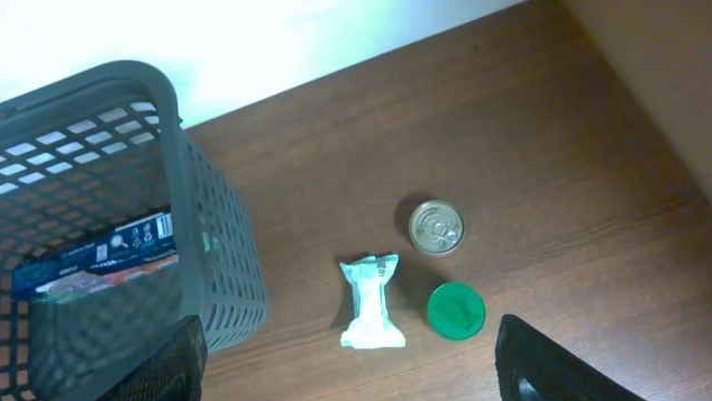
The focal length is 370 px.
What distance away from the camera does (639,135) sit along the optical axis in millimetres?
537

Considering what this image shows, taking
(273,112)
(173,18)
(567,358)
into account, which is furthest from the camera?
(273,112)

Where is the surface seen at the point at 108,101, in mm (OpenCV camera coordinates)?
(-254, -102, 368)

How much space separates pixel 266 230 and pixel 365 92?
0.938 feet

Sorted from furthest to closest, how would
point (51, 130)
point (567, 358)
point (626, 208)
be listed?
1. point (626, 208)
2. point (51, 130)
3. point (567, 358)

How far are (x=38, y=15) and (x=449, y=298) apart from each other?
0.573 metres

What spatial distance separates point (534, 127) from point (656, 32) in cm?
18.7

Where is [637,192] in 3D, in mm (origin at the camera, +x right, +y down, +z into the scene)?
(396, -11, 511)

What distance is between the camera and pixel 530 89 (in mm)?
586

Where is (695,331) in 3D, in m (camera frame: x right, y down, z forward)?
(0.419, 0.162, 0.450)

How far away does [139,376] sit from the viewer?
0.216 feet

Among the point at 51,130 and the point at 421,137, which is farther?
the point at 421,137

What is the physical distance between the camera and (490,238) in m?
0.519

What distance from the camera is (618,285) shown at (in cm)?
47.7

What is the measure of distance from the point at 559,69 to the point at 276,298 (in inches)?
22.64

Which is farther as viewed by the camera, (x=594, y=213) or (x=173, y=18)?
(x=594, y=213)

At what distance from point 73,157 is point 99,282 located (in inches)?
7.63

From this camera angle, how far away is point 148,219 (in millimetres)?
487

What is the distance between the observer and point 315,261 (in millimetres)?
543

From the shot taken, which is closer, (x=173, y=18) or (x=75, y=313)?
(x=173, y=18)

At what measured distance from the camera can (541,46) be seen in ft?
1.995

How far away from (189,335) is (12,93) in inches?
24.00

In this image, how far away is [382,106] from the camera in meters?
0.613
